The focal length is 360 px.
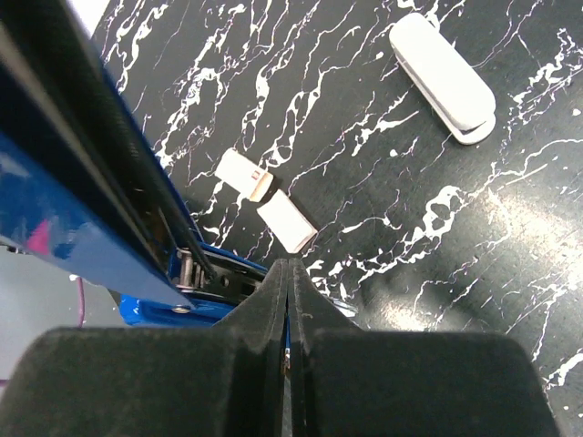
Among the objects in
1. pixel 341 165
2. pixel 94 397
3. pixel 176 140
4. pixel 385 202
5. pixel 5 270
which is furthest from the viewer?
pixel 5 270

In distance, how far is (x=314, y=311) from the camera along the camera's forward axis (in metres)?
0.092

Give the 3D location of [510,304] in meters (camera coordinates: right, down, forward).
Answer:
(0.156, 0.059, 0.253)

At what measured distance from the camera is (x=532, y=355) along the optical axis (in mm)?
244

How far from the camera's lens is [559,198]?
24.5 centimetres

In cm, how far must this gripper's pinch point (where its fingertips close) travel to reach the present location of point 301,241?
17.1

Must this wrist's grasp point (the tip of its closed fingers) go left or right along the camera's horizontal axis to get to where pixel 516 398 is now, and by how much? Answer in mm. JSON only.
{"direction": "right", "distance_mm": 21}

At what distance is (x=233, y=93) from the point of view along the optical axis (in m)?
0.386

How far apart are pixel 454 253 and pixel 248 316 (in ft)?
0.750

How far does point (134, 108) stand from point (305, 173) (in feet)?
0.883

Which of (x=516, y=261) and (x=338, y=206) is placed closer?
(x=516, y=261)

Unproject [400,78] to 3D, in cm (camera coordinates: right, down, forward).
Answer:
(9.3, -12.3, 30.4)

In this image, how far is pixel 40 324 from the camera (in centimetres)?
51.9

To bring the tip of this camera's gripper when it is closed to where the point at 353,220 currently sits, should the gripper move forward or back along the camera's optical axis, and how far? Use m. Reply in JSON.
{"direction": "forward", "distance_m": 0.163}

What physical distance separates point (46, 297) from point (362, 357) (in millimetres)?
616

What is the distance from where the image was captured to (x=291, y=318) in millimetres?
88

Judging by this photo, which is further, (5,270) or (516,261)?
(5,270)

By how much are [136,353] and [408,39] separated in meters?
0.291

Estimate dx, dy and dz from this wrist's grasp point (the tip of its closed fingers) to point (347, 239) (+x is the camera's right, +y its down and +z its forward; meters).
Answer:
(0.050, -0.004, 0.164)

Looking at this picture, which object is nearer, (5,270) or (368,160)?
(368,160)

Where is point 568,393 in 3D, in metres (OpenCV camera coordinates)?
(0.183, 0.113, 0.233)

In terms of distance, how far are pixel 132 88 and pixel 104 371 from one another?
511mm

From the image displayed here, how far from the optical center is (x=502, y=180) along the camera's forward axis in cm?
26.2

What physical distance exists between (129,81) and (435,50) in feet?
1.284

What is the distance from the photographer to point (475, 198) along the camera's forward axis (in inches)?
10.61

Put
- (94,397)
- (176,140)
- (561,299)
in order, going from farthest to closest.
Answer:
(176,140) > (561,299) > (94,397)

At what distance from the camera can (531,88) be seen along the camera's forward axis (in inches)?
10.17
